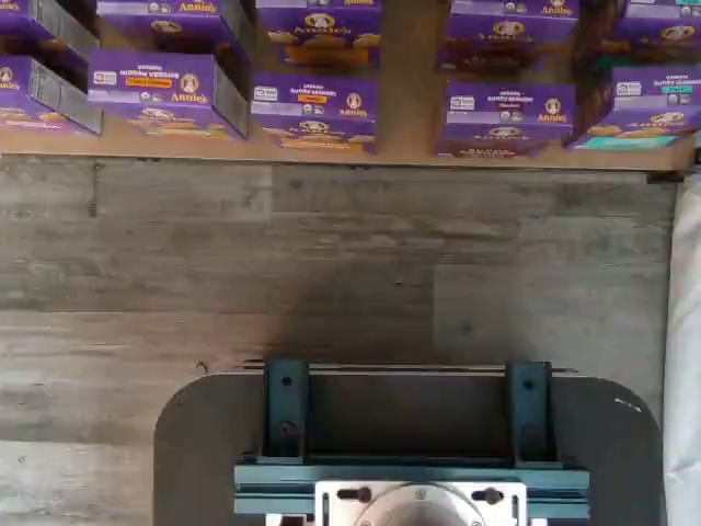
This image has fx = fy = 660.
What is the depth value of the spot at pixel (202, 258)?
Roughly 1.007 m.
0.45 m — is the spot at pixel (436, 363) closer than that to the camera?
No.
